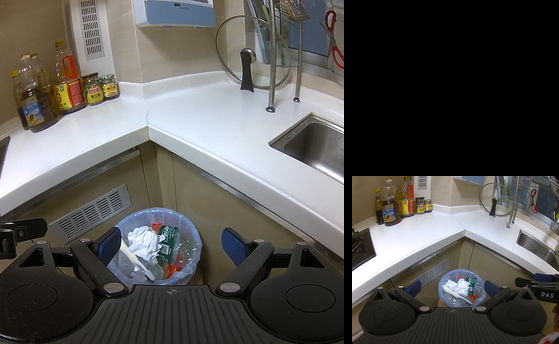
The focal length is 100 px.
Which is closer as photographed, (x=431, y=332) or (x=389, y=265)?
(x=431, y=332)

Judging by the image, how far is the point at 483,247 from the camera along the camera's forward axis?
1.449 ft

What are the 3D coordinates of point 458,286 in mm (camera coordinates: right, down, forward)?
(28, 134, 438)

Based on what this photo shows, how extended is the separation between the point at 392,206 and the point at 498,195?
0.893 meters

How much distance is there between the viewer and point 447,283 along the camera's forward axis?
524mm

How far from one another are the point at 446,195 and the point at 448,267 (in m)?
0.476

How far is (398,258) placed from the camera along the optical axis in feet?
0.817

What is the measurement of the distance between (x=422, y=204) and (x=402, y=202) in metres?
0.151

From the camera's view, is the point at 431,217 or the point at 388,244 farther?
the point at 431,217

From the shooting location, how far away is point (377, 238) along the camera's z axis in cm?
33.8

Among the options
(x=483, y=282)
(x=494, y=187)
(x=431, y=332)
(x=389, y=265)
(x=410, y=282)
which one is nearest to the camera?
(x=431, y=332)

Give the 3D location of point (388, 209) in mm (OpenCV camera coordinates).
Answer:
(-339, -258, 378)

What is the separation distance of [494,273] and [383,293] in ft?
1.593

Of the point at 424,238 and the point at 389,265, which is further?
the point at 424,238

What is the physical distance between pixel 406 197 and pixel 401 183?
116mm

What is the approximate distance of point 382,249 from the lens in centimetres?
28.1

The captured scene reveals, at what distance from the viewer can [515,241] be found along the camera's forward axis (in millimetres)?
406

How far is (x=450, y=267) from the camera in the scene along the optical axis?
55.3 cm

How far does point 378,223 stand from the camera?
463 millimetres

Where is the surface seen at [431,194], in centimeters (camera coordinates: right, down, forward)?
(-17.0, -50.5, 63.0)

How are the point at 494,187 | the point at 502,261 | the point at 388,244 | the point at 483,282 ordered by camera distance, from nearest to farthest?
the point at 388,244 < the point at 502,261 < the point at 483,282 < the point at 494,187

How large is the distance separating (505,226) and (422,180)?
2.252ft

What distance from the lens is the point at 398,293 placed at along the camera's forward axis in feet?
0.243
